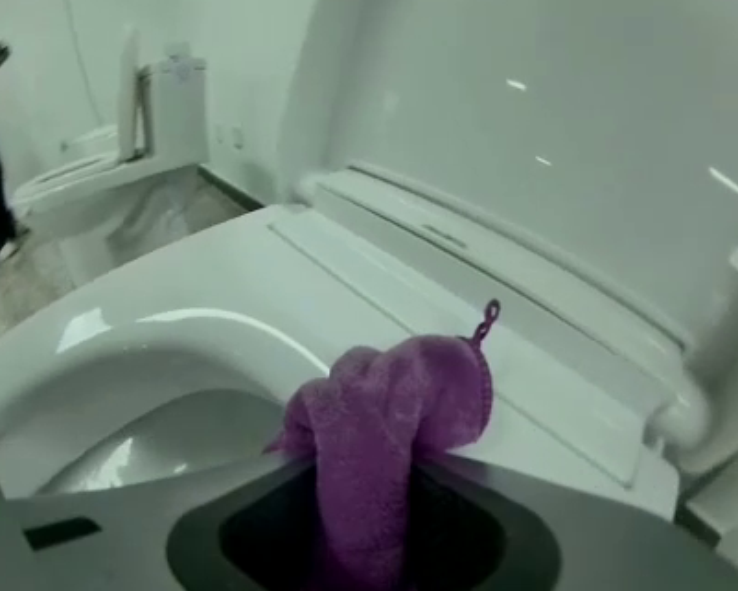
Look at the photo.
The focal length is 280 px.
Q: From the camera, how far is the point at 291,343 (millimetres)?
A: about 155 mm
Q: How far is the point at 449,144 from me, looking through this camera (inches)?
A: about 7.8 in
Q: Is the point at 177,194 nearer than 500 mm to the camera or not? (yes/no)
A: no
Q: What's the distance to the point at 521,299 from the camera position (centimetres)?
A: about 15.5 cm
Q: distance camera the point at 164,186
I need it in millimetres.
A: about 857 mm
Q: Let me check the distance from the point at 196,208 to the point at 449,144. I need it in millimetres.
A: about 1581 mm
